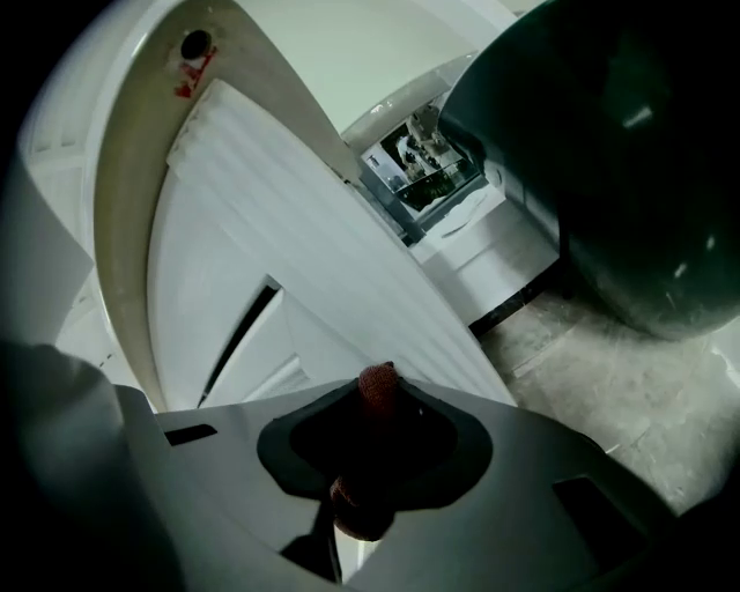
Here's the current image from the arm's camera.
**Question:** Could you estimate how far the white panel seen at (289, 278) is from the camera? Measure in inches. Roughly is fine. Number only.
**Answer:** 3

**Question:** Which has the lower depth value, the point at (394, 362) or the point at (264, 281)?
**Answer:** point at (264, 281)

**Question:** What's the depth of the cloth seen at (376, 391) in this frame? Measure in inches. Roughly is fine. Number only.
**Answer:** 4

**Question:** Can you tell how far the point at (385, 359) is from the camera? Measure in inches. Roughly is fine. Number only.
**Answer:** 4

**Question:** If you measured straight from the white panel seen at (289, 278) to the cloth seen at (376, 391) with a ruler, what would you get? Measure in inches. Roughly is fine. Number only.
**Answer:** 3

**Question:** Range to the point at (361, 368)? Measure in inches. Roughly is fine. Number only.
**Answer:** 4

